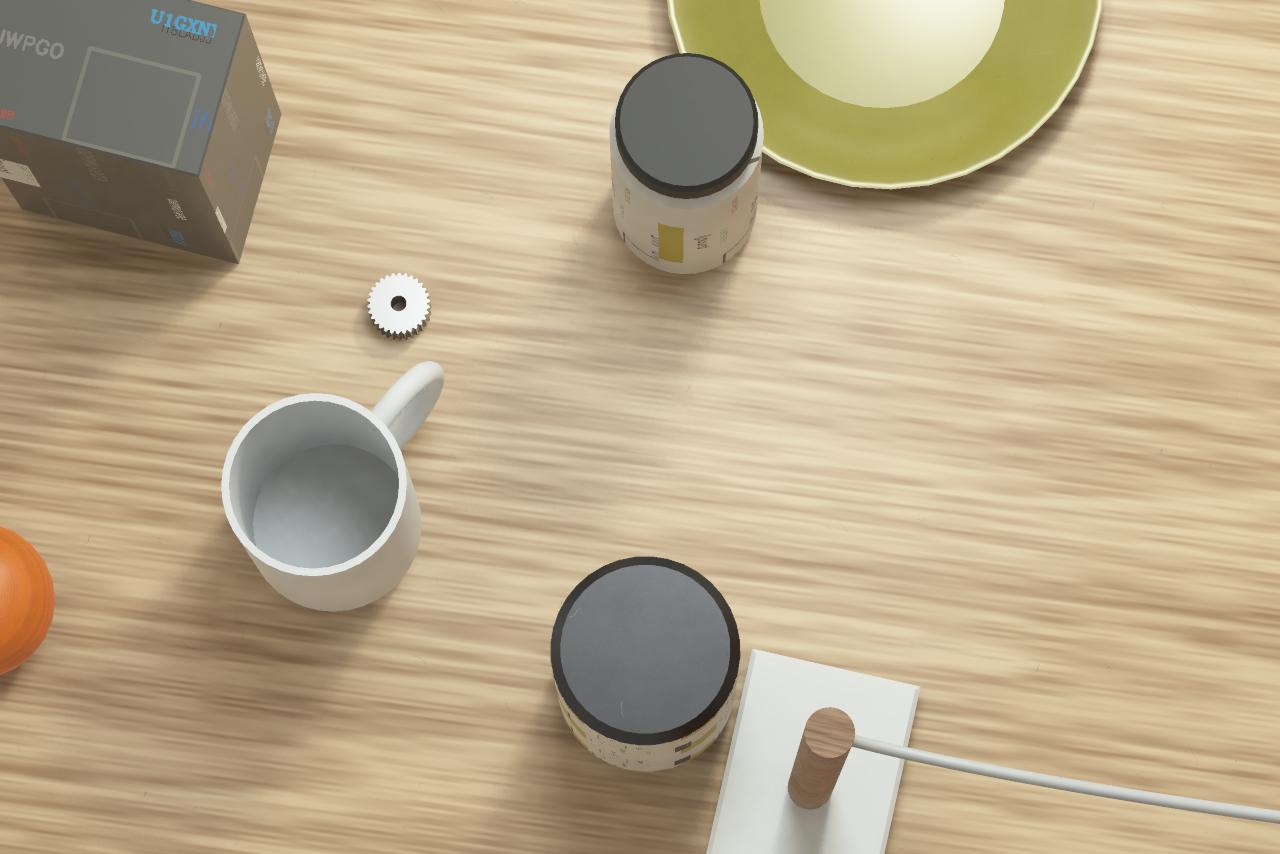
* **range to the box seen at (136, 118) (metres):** 1.58
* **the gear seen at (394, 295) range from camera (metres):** 1.71
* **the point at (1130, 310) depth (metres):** 1.72
